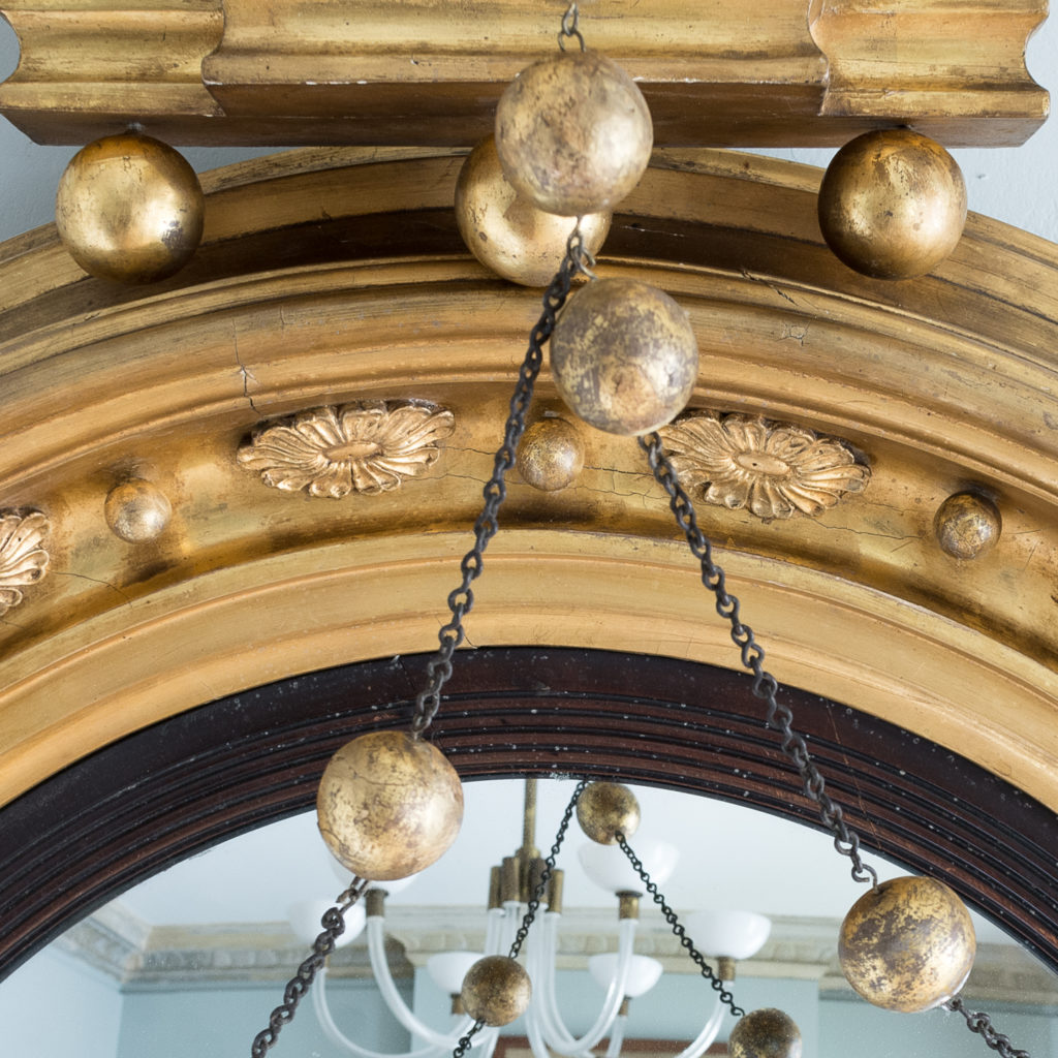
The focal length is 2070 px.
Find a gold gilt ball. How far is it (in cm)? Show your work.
Location: (574, 133)
Endpoints: (564, 53), (583, 214)
Size in the image = √((583 - 564)² + (214 - 53)²) = 162 px
Actual size ≈ 3.7 cm
Distance = focal length · actual size / size in the image = 2070 · 3.7 / 162 = 47.3 cm
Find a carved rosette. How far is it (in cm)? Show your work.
Location: (348, 446)
Endpoints: (240, 461), (454, 428)
Size in the image = √((454 - 240)² + (461 - 428)²) = 217 px
Actual size ≈ 6.9 cm
Distance = focal length · actual size / size in the image = 2070 · 6.9 / 217 = 65.8 cm
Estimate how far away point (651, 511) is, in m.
0.670
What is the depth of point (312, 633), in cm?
66.3
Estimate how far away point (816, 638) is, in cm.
66.0
